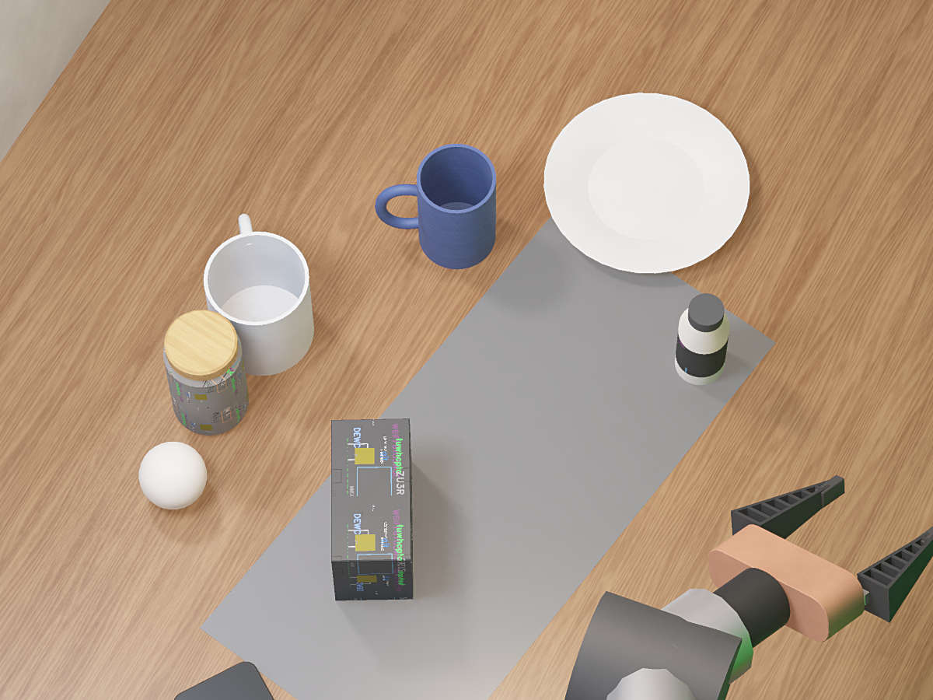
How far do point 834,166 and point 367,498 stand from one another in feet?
1.793

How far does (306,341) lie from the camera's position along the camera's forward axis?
115.34 inches

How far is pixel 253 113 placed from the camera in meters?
3.050

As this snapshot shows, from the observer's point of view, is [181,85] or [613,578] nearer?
[613,578]

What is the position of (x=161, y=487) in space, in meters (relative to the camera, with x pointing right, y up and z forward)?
(-0.253, -0.114, 2.838)

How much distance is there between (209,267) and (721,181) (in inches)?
18.33

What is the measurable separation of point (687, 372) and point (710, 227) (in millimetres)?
145

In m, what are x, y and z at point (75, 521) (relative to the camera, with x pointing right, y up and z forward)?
(-0.329, -0.144, 2.877)

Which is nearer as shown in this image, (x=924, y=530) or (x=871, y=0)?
(x=924, y=530)

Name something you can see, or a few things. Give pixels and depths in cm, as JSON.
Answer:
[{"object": "mug", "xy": [262, 298], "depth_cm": 296.4}]

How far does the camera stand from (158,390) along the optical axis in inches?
115.35

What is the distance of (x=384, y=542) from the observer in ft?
9.099

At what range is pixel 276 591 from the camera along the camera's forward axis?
2.848 m

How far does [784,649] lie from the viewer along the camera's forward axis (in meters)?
2.823

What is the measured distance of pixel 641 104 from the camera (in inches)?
119.52

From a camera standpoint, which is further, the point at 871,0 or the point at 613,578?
the point at 871,0

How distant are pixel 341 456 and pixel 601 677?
1.243 ft

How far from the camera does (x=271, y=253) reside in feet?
9.555
